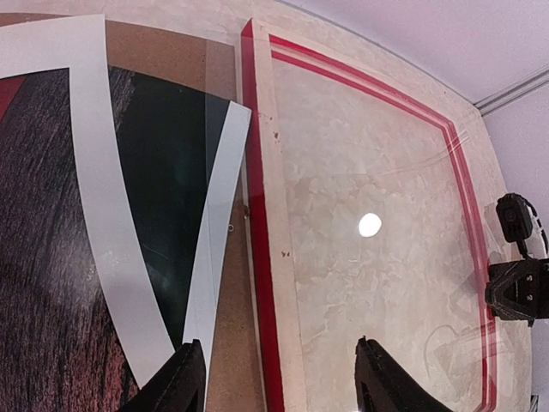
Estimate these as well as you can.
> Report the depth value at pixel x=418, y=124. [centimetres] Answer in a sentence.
The camera is separated from pixel x=418, y=124 by 34.7 cm.
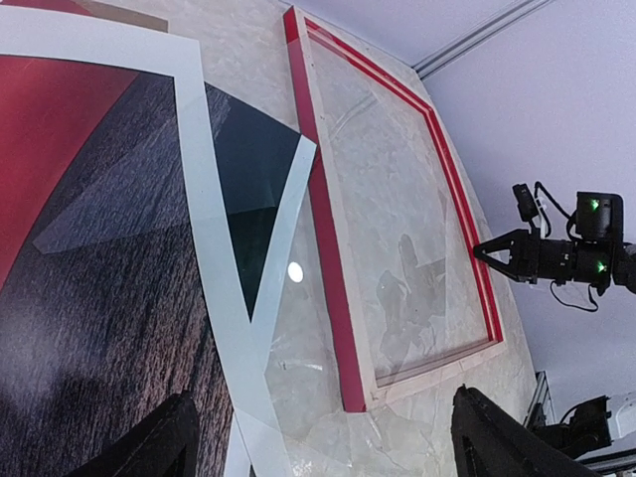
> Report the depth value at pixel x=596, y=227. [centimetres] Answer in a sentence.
The camera is separated from pixel x=596, y=227 by 35.8 cm.
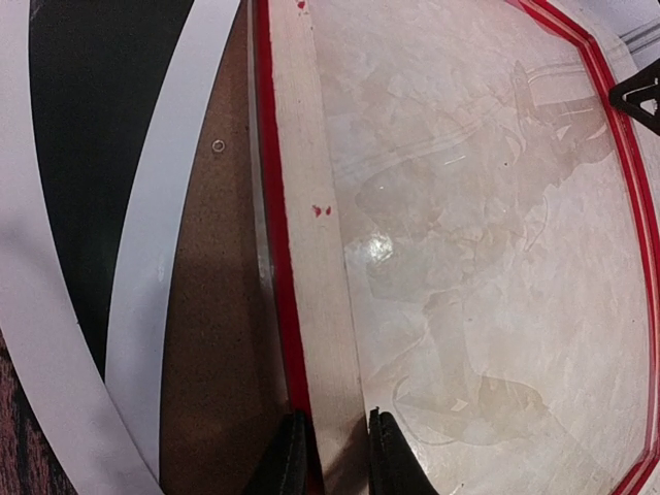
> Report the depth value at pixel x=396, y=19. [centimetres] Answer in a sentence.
The camera is separated from pixel x=396, y=19 by 15.3 cm.
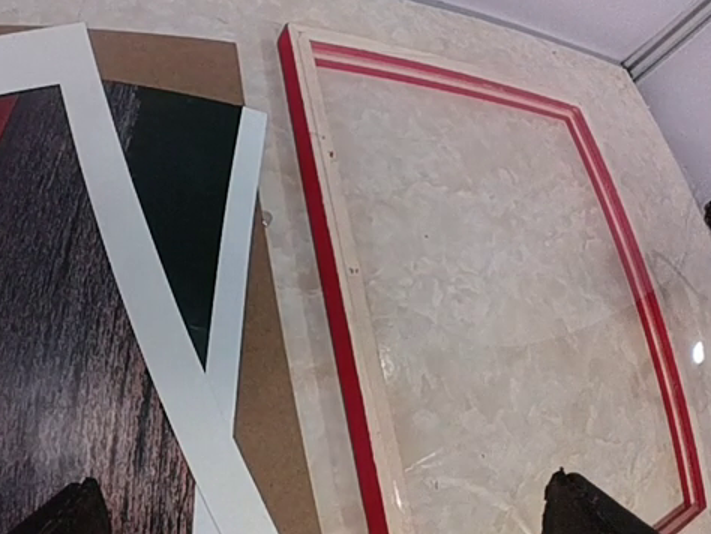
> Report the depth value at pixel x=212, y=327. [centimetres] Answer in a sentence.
The camera is separated from pixel x=212, y=327 by 25.4 cm.
